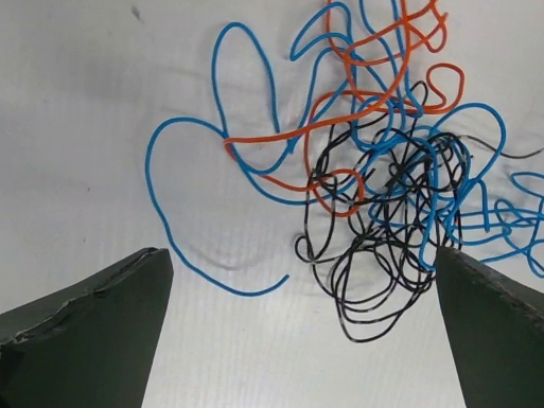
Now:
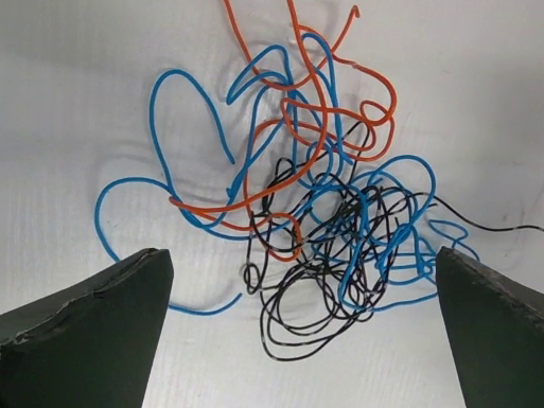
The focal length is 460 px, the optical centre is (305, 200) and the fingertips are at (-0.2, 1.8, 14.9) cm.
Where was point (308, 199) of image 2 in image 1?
[368, 160]
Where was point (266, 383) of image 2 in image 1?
[341, 371]
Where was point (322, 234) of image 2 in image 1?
[387, 196]
